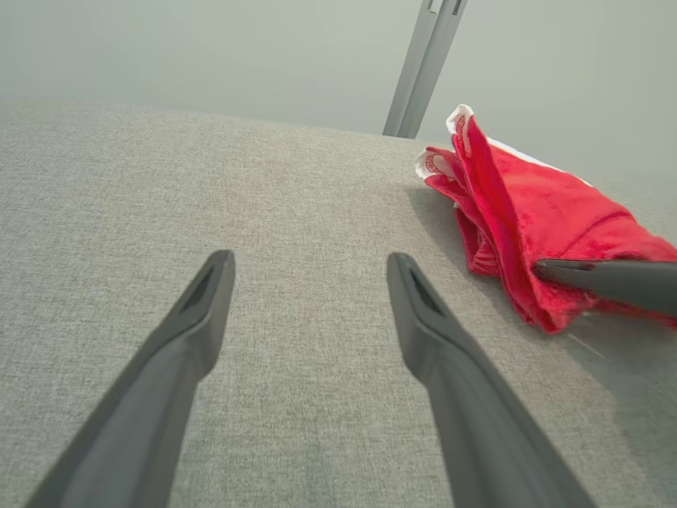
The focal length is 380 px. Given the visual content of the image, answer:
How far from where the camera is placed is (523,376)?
0.679 feet

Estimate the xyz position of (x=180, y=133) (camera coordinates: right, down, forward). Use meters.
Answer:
(-0.143, -0.110, 0.324)

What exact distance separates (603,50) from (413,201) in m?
0.67

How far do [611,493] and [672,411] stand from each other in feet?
0.24

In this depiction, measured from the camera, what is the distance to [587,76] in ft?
2.43

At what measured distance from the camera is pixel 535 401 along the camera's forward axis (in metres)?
0.20

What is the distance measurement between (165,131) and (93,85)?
1.408 feet

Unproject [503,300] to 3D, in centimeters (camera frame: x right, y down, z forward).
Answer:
(10.0, 2.8, 24.4)

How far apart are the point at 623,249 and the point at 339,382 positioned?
185 millimetres

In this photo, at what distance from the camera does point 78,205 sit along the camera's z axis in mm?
221

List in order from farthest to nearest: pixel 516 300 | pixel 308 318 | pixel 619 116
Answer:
pixel 619 116 → pixel 516 300 → pixel 308 318

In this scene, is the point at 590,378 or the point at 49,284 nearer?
the point at 49,284

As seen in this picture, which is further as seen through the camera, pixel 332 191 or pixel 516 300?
pixel 332 191

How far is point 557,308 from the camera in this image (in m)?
0.21

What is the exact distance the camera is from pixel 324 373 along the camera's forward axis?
7.10 inches

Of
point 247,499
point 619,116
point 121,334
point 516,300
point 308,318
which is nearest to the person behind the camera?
point 247,499

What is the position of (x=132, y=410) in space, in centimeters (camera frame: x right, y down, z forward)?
(-3.4, 2.6, 5.9)

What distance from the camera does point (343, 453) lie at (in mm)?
159

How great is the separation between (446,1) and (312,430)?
69.3 centimetres

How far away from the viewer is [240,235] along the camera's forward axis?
0.23 meters

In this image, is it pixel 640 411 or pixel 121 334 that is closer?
pixel 121 334

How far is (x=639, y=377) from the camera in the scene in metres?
0.23

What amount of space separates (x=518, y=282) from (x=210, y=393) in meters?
0.18
